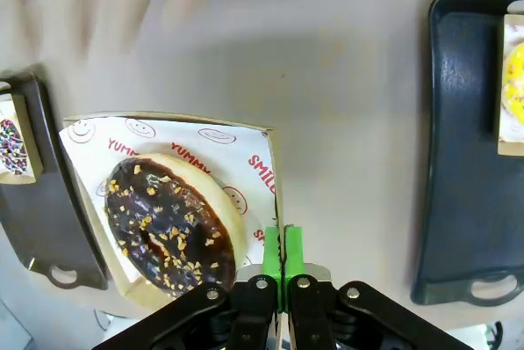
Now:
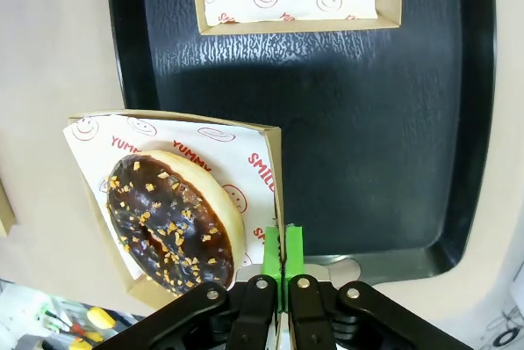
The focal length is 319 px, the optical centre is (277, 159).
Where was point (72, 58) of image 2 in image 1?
[357, 142]
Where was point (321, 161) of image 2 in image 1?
[515, 218]
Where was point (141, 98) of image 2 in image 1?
[430, 183]
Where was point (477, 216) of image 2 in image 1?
out of view
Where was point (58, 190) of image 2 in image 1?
hidden
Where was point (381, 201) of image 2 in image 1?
out of view
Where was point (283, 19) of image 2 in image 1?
out of view
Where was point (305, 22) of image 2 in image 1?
out of view
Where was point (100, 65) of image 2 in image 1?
[387, 152]
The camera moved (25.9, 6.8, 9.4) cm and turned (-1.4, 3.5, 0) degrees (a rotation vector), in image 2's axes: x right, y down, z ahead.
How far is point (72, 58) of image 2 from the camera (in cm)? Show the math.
Match in image 1: (357, 142)
Lens distortion: too large to triangulate
Estimated depth ≈ 24.6 cm
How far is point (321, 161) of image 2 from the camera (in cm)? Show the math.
Match in image 1: (515, 218)
Lens distortion: too large to triangulate
Estimated depth ≈ 26.0 cm
